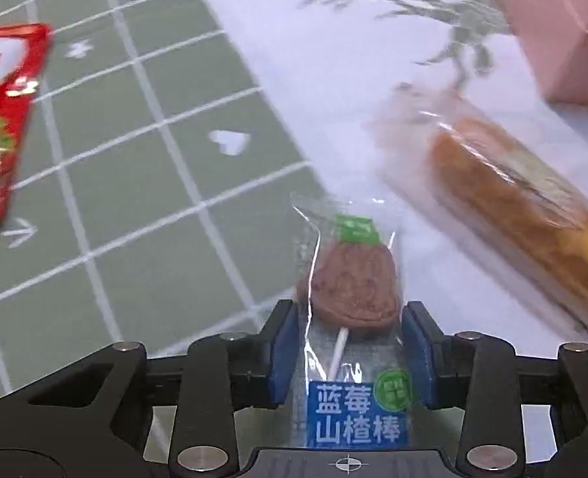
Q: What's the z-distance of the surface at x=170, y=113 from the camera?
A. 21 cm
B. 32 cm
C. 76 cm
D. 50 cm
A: A. 21 cm
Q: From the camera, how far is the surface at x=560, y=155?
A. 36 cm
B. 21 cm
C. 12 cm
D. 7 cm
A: B. 21 cm
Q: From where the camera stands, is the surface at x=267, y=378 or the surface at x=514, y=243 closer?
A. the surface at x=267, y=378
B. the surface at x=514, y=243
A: A. the surface at x=267, y=378
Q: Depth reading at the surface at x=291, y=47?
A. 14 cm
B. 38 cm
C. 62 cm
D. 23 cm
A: D. 23 cm
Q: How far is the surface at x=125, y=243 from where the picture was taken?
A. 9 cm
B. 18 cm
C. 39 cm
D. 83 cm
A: B. 18 cm
